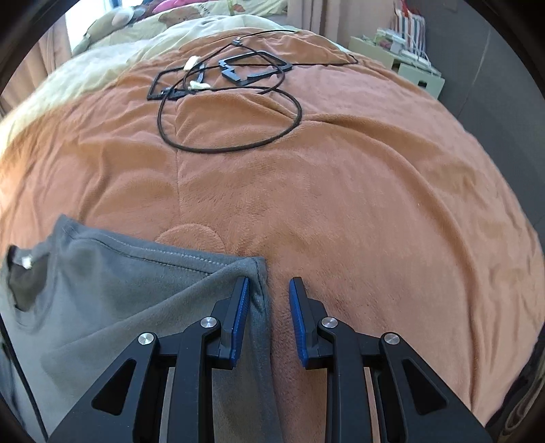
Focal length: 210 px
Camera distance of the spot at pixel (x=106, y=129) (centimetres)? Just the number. 19.6
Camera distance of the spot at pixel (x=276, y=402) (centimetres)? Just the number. 7.9
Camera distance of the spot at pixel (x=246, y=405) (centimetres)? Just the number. 7.6
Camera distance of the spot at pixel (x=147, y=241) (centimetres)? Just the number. 12.4
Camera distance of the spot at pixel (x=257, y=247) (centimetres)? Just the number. 11.7
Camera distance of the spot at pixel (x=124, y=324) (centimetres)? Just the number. 9.1
